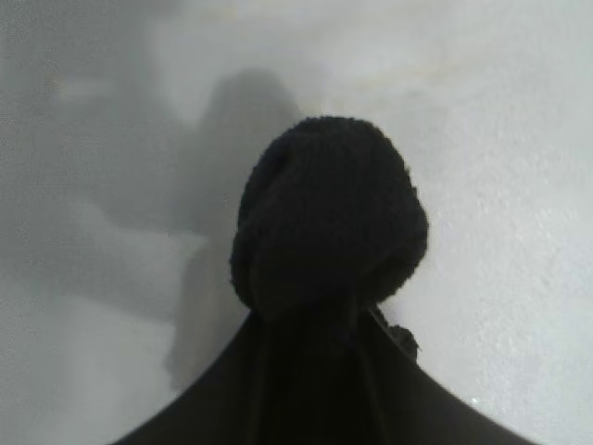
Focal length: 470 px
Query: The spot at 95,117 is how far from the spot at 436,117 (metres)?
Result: 0.125 metres
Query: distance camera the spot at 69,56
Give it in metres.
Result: 0.179 metres
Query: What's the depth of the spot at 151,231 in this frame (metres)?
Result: 0.186 metres
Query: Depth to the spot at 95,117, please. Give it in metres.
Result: 0.181 metres
